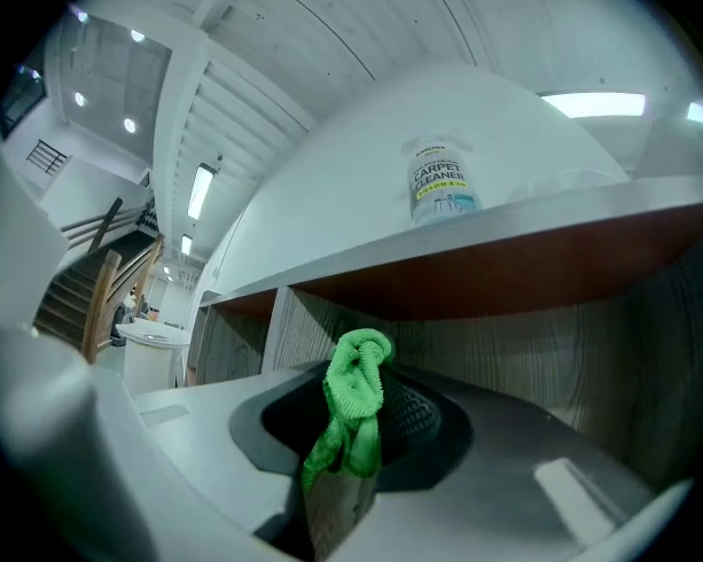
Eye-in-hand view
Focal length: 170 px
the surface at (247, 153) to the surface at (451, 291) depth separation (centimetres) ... 143.5
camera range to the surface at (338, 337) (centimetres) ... 12.6
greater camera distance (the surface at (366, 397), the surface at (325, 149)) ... surface at (325, 149)
